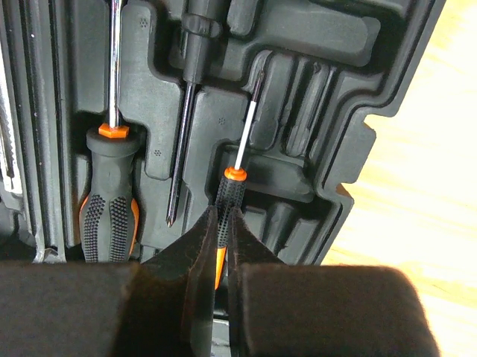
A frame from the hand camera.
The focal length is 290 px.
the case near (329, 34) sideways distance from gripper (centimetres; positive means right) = 4.7
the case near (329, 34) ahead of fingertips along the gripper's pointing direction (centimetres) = 4.7
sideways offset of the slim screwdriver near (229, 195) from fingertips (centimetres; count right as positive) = 0.3
